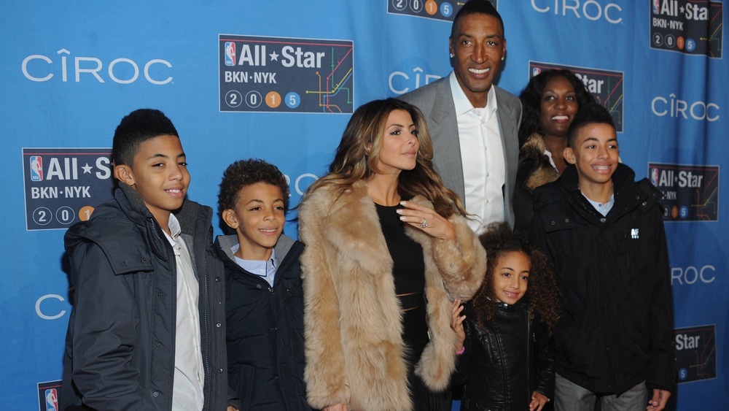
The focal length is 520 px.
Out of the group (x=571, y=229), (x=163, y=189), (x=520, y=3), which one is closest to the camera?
(x=163, y=189)

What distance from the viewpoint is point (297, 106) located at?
2.97 meters

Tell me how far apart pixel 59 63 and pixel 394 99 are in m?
1.68

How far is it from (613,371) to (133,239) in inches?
86.4

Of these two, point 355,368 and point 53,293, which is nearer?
point 355,368

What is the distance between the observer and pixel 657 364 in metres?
2.57

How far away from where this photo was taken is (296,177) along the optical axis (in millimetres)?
2994

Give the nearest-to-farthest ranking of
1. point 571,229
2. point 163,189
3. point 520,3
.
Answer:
point 163,189, point 571,229, point 520,3

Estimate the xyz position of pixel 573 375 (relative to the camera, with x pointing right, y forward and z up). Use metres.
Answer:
(1.02, 2.56, -0.83)

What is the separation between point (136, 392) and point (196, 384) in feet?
1.04

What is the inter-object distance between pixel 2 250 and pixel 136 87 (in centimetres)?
103

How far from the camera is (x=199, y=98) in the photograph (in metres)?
2.81

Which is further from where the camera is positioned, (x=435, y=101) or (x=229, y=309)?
(x=435, y=101)

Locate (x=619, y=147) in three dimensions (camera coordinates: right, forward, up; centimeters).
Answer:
(184, 379, 42)

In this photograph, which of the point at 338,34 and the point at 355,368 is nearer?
the point at 355,368

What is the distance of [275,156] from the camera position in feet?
9.68

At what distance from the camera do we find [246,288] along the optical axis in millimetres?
2145

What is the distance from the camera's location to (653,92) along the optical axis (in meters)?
3.87

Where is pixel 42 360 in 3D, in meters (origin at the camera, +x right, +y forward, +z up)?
(-1.62, 2.64, -0.78)

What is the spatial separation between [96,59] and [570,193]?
97.8 inches

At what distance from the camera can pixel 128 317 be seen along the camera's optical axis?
5.56 feet

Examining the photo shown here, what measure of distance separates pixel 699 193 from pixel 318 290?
332 cm

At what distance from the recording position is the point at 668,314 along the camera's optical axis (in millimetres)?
2578
